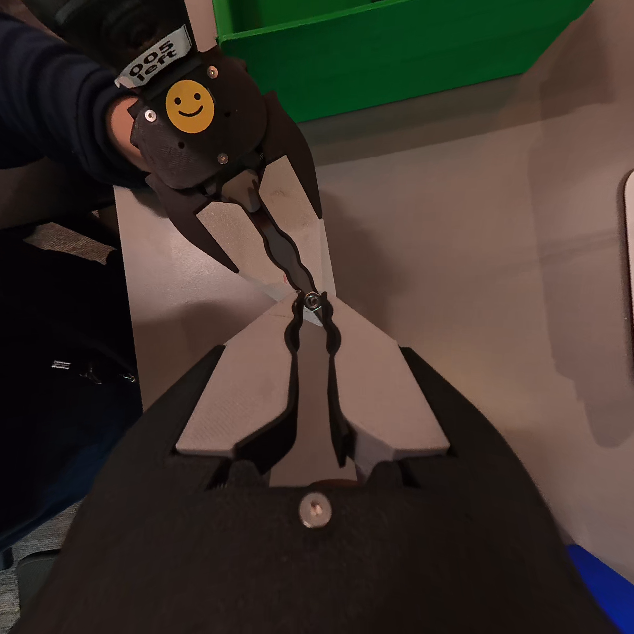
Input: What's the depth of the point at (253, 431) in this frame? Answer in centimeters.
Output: 6.6 centimeters, roughly.
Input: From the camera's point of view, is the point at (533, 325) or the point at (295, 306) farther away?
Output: It's the point at (533, 325).
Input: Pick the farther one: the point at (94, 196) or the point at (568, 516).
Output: The point at (94, 196) is farther.
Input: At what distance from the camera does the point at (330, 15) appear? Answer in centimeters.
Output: Its depth is about 18.2 centimeters.
